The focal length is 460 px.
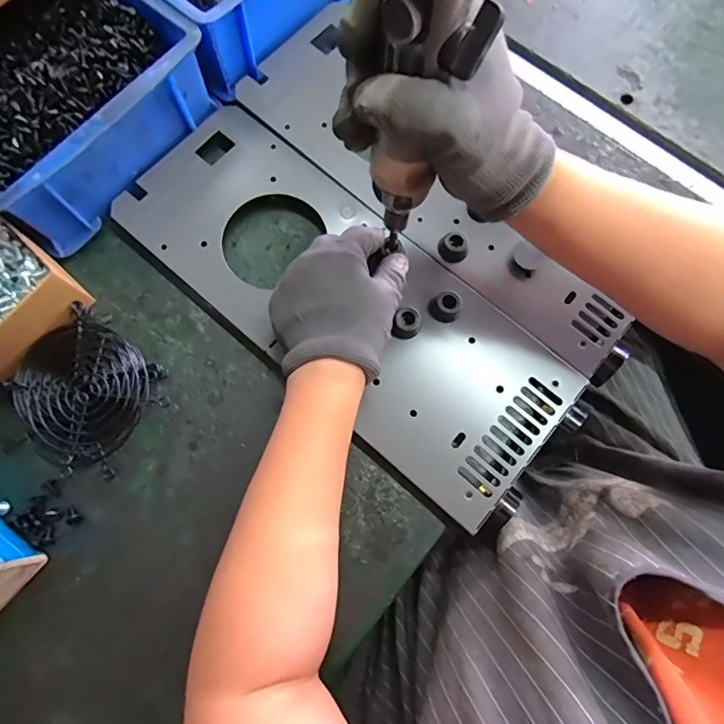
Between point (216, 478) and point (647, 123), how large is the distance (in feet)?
1.635

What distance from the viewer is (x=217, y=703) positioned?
9.19 inches

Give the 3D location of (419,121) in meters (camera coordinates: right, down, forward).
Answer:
(0.026, -0.109, 0.209)

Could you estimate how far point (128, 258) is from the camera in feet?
1.284

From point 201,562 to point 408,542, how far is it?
15.1cm

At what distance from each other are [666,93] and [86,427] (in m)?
0.587

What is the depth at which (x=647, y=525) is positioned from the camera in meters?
0.291

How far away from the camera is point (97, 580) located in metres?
0.331

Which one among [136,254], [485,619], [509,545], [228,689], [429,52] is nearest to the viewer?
[429,52]

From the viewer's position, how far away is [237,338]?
37.5 cm

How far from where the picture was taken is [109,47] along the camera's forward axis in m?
0.348

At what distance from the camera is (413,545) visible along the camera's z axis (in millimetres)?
341

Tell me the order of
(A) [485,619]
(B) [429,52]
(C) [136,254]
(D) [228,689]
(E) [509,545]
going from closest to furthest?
(B) [429,52], (D) [228,689], (A) [485,619], (E) [509,545], (C) [136,254]

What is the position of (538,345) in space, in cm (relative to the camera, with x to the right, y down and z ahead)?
(13.9, -1.3, 36.3)

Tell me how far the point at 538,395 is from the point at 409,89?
239 millimetres

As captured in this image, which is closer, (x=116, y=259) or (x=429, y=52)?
(x=429, y=52)

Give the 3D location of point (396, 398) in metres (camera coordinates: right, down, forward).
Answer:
(0.026, 0.028, 0.352)

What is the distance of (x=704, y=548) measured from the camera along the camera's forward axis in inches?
9.95

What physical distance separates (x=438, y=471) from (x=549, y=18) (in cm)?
46.0

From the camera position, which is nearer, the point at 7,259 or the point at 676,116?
the point at 7,259

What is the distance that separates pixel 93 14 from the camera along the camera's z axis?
1.237 ft

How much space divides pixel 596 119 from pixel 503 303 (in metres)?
0.221

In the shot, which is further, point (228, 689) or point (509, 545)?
point (509, 545)
